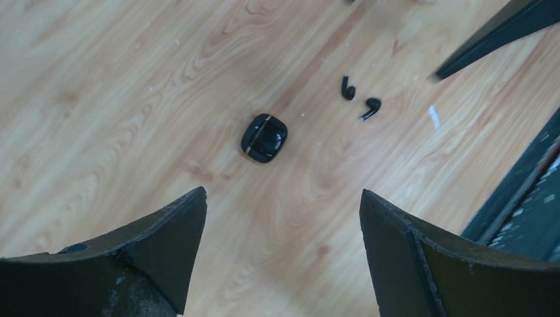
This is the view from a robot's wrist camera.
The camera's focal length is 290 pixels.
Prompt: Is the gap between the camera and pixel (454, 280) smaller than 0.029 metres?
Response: No.

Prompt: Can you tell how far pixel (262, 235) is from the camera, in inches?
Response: 13.1 inches.

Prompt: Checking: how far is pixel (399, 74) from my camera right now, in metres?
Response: 0.350 metres.

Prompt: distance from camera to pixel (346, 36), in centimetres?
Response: 35.1 centimetres.

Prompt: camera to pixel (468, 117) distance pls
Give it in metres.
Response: 0.350 metres.

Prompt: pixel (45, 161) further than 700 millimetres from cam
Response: No.

